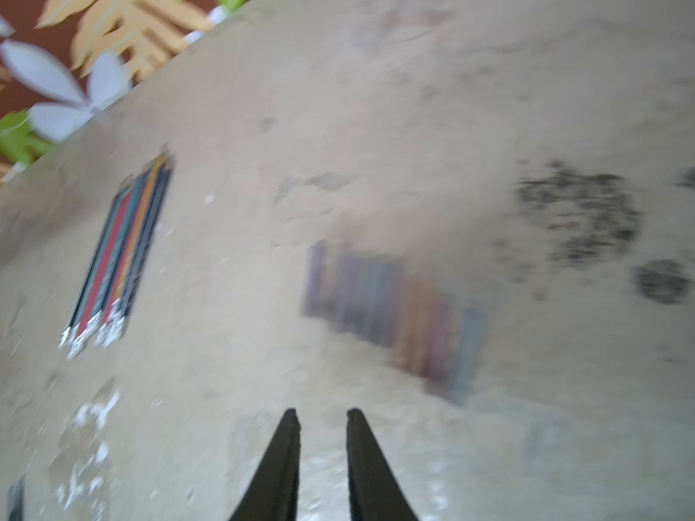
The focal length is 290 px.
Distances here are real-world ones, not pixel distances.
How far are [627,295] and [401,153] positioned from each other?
141 mm

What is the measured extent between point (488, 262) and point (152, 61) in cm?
50.7

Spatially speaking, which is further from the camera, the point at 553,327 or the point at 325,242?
the point at 325,242

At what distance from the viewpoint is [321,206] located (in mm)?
224

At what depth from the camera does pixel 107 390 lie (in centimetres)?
25.8

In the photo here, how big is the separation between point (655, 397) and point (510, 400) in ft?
0.178

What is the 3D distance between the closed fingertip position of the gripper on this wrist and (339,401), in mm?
93

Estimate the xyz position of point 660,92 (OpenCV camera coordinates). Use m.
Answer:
(0.161, -0.081, 0.167)

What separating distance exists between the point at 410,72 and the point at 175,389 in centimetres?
30.0

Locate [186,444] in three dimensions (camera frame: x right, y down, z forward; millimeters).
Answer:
(-123, 132, 213)

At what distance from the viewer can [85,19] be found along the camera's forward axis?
13.33 inches

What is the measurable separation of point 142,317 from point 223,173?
0.499 ft

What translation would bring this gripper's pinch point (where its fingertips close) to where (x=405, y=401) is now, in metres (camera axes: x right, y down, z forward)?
(0.041, 0.025, 0.076)

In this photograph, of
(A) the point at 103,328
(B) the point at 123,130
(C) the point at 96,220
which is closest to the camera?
(A) the point at 103,328

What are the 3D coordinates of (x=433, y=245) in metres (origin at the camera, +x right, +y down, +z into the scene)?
(0.052, -0.009, 0.187)

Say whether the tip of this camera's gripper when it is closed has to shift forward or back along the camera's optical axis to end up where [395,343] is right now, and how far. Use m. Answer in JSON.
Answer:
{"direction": "forward", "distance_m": 0.084}

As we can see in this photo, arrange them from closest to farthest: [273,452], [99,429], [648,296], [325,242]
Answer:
[273,452], [648,296], [325,242], [99,429]

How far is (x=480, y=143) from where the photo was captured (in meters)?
0.194

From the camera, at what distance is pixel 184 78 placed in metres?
0.343

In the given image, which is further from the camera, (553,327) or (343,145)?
(343,145)

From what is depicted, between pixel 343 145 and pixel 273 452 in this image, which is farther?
pixel 343 145

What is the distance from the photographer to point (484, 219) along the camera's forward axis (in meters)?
0.181

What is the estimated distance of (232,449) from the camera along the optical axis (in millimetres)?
199

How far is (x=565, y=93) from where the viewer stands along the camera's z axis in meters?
0.183

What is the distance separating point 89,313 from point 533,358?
1.308ft

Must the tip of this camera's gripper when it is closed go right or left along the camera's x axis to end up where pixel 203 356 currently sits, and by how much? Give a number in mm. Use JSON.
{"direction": "left", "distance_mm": 109}

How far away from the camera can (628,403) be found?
14.1cm
